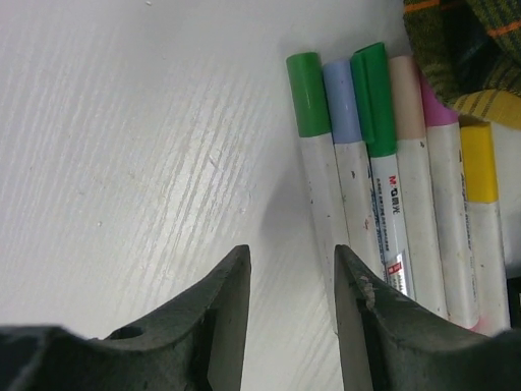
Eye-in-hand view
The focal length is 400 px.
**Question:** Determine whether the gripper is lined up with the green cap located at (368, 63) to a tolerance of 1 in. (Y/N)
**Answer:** N

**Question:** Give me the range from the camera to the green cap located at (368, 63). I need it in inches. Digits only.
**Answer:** 5.6

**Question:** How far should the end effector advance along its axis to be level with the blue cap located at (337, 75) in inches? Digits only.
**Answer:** 1.9

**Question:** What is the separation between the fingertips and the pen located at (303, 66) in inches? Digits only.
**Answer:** 2.7

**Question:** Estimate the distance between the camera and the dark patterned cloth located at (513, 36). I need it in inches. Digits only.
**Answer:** 4.3

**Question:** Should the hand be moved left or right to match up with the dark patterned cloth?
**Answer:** right

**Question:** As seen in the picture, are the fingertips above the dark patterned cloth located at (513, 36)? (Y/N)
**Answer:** N

